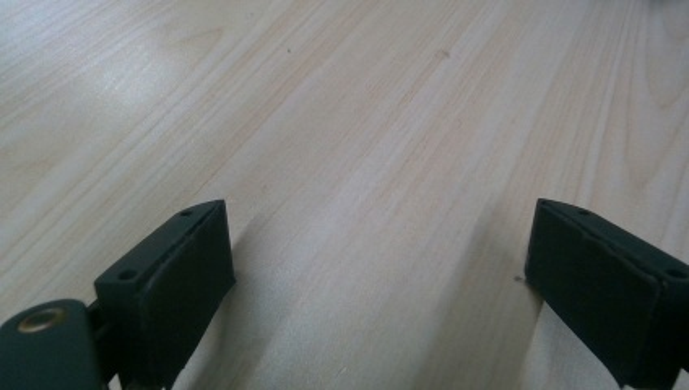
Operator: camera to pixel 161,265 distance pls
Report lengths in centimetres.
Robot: 6.3 centimeters.
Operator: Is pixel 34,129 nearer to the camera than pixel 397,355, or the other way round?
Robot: Pixel 397,355.
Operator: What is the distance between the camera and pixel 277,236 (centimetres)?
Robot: 10.5 centimeters.
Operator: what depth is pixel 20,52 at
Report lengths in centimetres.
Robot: 14.1 centimeters.
